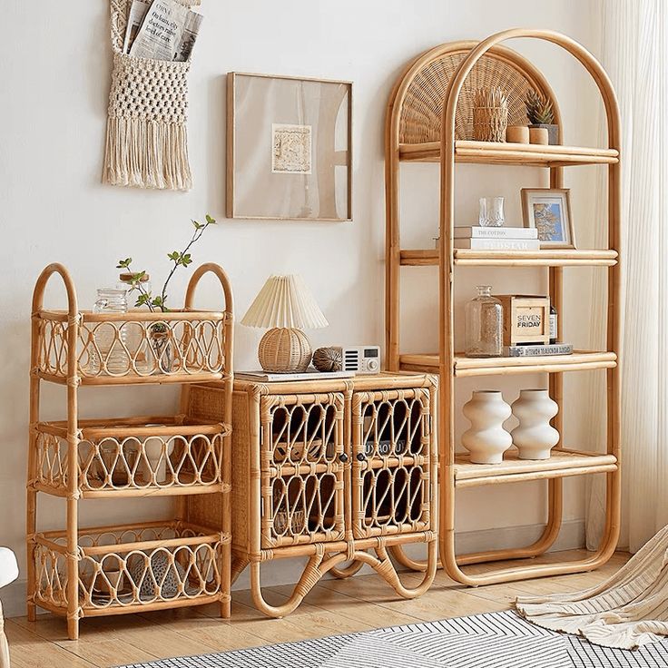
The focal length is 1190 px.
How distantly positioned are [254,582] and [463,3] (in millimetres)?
2064

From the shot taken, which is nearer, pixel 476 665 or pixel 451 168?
pixel 476 665

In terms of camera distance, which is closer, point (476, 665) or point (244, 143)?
point (476, 665)

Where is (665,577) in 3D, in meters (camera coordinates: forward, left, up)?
(3.29, -0.92, -0.67)

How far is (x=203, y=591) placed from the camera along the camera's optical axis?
3275 mm

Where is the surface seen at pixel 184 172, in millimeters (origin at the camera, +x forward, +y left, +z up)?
(3506, 439, 474)

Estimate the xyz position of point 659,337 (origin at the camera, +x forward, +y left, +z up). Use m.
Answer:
(4.15, -1.13, -0.01)

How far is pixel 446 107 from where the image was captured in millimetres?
3566

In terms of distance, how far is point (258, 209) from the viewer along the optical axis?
12.0 ft

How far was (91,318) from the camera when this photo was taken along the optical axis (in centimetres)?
305

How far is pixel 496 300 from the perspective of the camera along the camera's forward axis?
3.81 m

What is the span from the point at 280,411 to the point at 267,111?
0.93 meters

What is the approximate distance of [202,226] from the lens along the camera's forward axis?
3506 millimetres

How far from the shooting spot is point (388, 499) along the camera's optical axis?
354cm

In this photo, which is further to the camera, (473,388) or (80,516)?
(473,388)

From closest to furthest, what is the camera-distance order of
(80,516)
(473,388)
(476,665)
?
(476,665), (80,516), (473,388)

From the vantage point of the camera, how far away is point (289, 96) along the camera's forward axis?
369cm

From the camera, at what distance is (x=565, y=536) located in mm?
4309

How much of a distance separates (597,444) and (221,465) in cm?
163

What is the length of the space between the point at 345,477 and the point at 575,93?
1730mm

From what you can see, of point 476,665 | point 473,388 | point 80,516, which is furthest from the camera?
point 473,388

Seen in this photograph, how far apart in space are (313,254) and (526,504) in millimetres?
1223

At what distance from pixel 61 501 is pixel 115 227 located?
0.80 m
